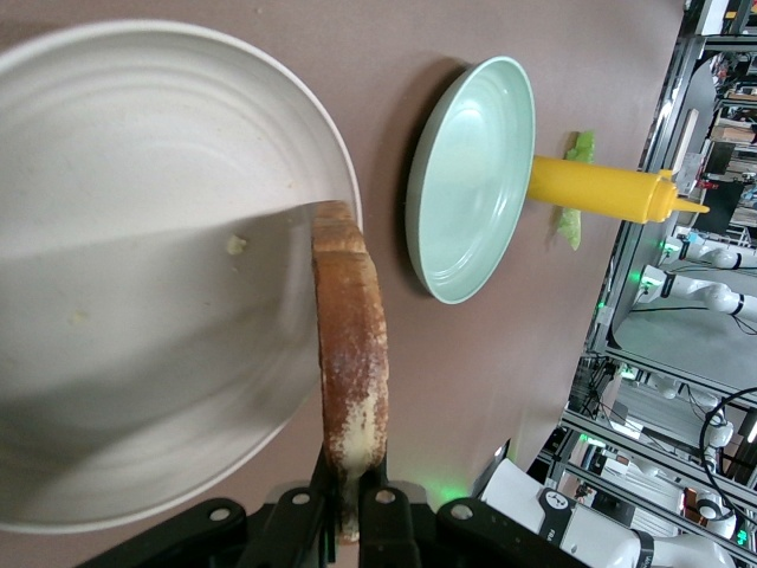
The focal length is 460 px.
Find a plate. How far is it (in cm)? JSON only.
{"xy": [474, 153], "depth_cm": 39.2}
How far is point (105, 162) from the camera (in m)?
0.160
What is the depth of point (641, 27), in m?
0.774
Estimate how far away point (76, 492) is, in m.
0.179
